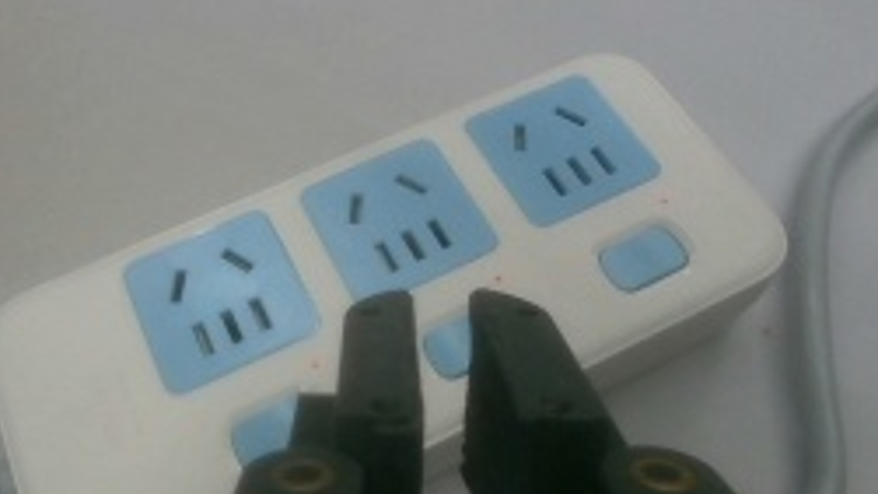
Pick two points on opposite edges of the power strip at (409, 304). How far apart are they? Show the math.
Actual size ≈ 16.3 cm
Endpoints: (15, 472), (730, 169)
Size in pixels = √((730 − 15)² + (472 − 169)²) = 777 px
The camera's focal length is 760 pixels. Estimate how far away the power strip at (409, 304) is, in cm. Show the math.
Depth = focal length × actual size / size in pixels = 760 × 16.3 / 777 = 15.9 cm
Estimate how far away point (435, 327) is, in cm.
15.4
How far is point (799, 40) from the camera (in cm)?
22.5
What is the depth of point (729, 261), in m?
0.160
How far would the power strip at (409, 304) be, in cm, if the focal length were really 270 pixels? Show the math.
Depth = focal length × actual size / size in pixels = 270 × 16.3 / 777 = 5.7 cm
